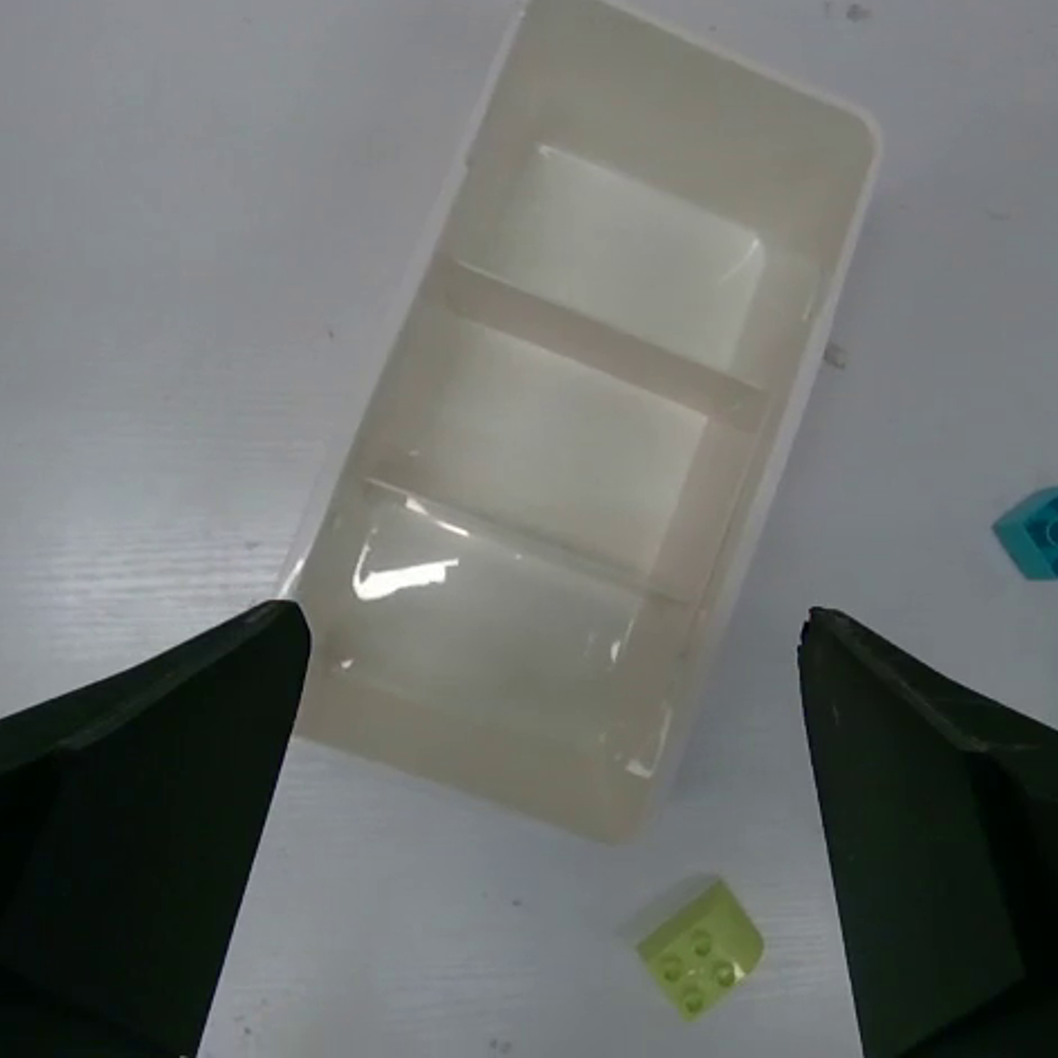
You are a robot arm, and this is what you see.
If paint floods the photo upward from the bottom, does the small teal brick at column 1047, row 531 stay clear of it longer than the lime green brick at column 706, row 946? Yes
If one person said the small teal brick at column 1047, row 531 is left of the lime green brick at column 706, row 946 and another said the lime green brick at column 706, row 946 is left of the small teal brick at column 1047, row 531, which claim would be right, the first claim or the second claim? The second claim
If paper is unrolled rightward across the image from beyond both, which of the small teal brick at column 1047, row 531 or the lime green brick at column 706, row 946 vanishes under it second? The small teal brick
